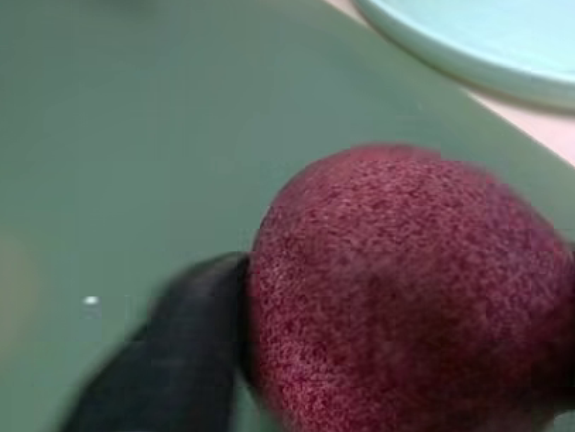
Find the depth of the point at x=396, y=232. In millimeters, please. 79
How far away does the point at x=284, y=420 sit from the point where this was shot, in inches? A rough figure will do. 3
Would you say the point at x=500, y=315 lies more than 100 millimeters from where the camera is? no
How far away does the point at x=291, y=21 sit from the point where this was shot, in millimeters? 209
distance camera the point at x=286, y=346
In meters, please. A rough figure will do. 0.08
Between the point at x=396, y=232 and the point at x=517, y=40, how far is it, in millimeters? 153
